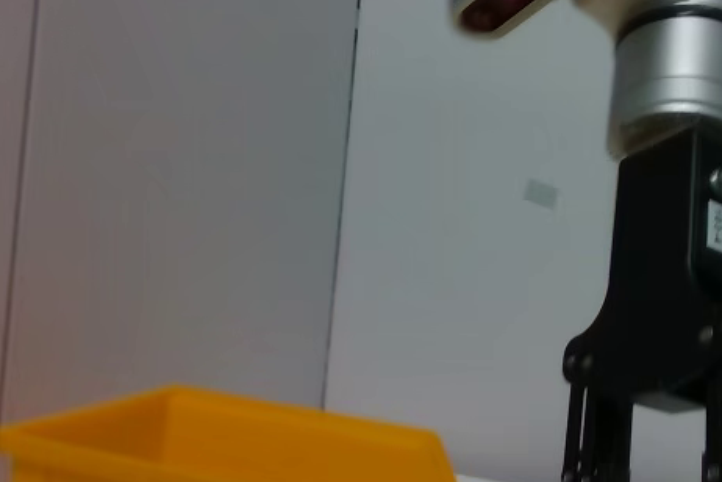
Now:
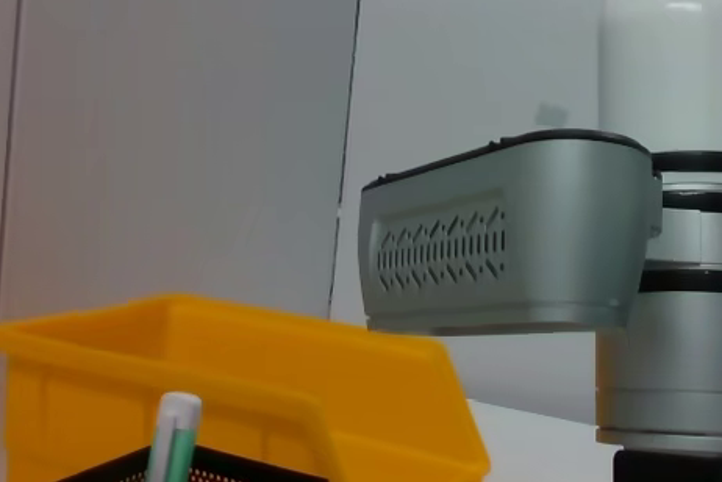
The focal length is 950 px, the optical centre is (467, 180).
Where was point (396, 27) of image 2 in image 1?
[386, 108]
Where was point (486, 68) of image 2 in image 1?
[475, 147]
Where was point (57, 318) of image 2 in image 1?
[59, 418]
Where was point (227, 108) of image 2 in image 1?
[223, 196]
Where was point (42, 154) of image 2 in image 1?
[45, 252]
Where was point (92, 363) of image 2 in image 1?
[95, 466]
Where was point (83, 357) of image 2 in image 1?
[86, 460]
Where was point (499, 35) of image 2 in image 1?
[486, 115]
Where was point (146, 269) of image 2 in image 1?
[143, 359]
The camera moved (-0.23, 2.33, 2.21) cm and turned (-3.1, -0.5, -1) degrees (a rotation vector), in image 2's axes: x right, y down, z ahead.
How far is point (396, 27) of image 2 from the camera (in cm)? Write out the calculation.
Same point in image 1: (386, 108)
Lens distortion: small
Without the rotation = (386, 108) rotated by (3.1, 0.5, 1) degrees = (396, 55)
Disparity in y = 55 - 27 = 28 px
Pixels from centre = 55 - 180 = -125 px
Depth = (focal length * move down - pixels from centre * move ahead) / disparity = (950 * 2.33 - (-125) * 2.21) / 28 = (2213.5 - (-276.25)) / 28 = 2489.75 / 28 = 88.9 cm
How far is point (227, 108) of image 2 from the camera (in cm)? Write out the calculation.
Same point in image 1: (223, 196)
Lens distortion: small
Without the rotation = (223, 196) rotated by (3.1, 0.5, 1) degrees = (232, 140)
Disparity in y = 140 - 108 = 32 px
Pixels from centre = 140 - 180 = -40 px
Depth = (focal length * move down - pixels from centre * move ahead) / disparity = (950 * 2.33 - (-40) * 2.21) / 32 = (2213.5 - (-88.4)) / 32 = 2301.9 / 32 = 71.9 cm
